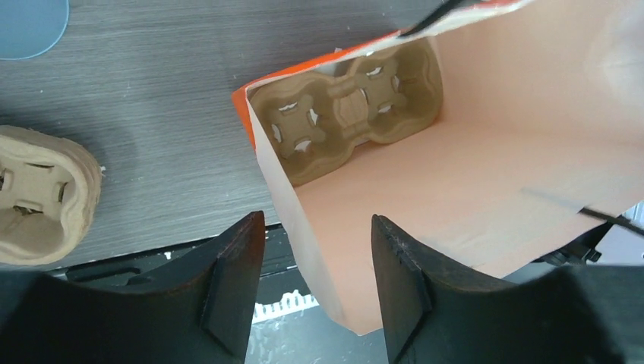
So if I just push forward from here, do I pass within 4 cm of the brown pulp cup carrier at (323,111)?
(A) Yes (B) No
(B) No
